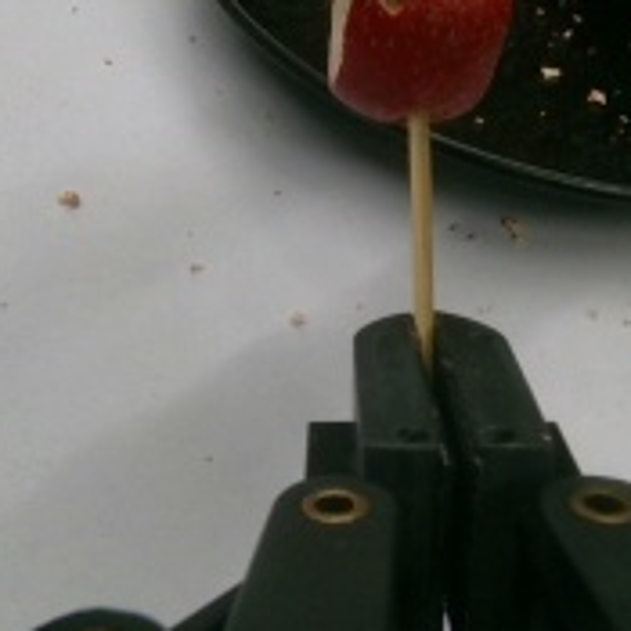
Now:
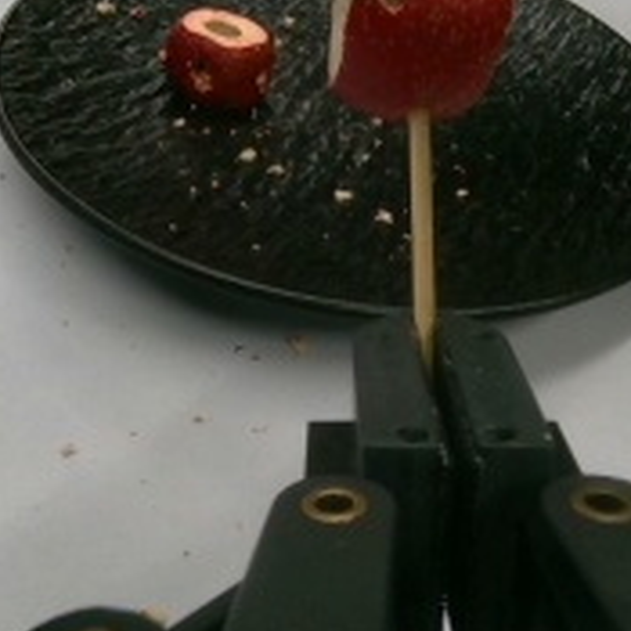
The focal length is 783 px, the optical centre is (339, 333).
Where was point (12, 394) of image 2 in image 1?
[235, 261]
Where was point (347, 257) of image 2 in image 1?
[569, 136]
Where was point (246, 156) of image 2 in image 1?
hidden
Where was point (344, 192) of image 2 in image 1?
[551, 70]
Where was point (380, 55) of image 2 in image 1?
on the gripper
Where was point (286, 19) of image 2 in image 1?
out of view
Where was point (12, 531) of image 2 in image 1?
[255, 396]
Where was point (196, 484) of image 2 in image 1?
hidden
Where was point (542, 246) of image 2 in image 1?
out of view
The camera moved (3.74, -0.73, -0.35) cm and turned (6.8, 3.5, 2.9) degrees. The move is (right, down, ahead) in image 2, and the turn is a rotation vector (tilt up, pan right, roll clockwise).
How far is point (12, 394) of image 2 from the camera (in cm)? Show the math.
Match in image 1: (235, 261)
Lens distortion: small
Corrected for the turn = (235, 261) rotated by (-6.8, -3.5, -2.9) degrees = (185, 360)
Disparity in x = 185 - 12 = 173 px
Pixels from centre = 185 - 339 = -154 px
Depth = (focal length * move right - pixels from centre * move ahead) / disparity = (783 * 3.74 - (-154) * (-0.35)) / 173 = (2928.42 - 53.9) / 173 = 2874.52 / 173 = 16.6 cm
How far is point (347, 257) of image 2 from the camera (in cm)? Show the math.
Match in image 1: (569, 136)
Lens distortion: small
Corrected for the turn = (569, 136) rotated by (-6.8, -3.5, -2.9) degrees = (506, 225)
Disparity in x = 506 - 347 = 159 px
Pixels from centre = 506 - 339 = 167 px
Depth = (focal length * move right - pixels from centre * move ahead) / disparity = (783 * 3.74 - 167 * (-0.35)) / 159 = (2928.42 - (-58.45)) / 159 = 2986.87 / 159 = 18.8 cm
